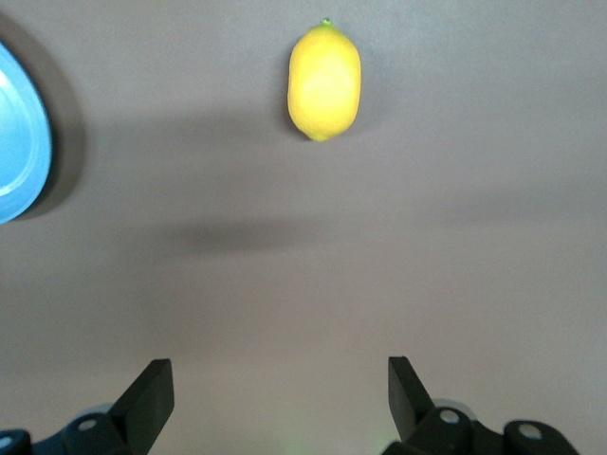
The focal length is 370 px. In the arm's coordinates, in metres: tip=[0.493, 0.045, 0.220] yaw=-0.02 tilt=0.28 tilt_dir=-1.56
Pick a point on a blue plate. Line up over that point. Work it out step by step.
Blue plate: pixel (26, 146)
Spot straight below the gripper: (290, 203)
Gap right in the image: about -0.237 m
Gap up in the image: about 0.062 m
Image right, in the arm's axes = (cos(yaw), sin(yaw)) = (cos(-0.02), sin(-0.02)) = (1.000, -0.020)
Image up, in the arm's axes = (-sin(yaw), cos(yaw)) = (0.020, 1.000)
Move = gap right * image right + gap up * image up = -0.237 * (1.000, -0.020) + 0.062 * (0.020, 1.000) = (-0.236, 0.067) m
New position = tip + move = (0.493, 0.045) + (-0.236, 0.067) = (0.257, 0.112) m
Distance to move = sqrt((-0.236)^2 + 0.067^2) = 0.245 m
Lined up before the move (within 0.02 m)? 0.245 >= 0.02, so no
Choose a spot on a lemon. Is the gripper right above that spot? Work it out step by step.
Lemon: pixel (323, 97)
Spot straight below the gripper: (290, 203)
Gap right in the image: about 0.028 m
Gap up in the image: about 0.104 m
Image right, in the arm's axes = (cos(yaw), sin(yaw)) = (cos(-0.02), sin(-0.02)) = (1.000, -0.020)
Image up, in the arm's axes = (-sin(yaw), cos(yaw)) = (0.020, 1.000)
Move = gap right * image right + gap up * image up = 0.028 * (1.000, -0.020) + 0.104 * (0.020, 1.000) = (0.030, 0.103) m
New position = tip + move = (0.493, 0.045) + (0.030, 0.103) = (0.523, 0.148) m
Distance to move = sqrt(0.030^2 + 0.103^2) = 0.107 m
Lined up (within 0.02 m)? 0.107 >= 0.02, so no
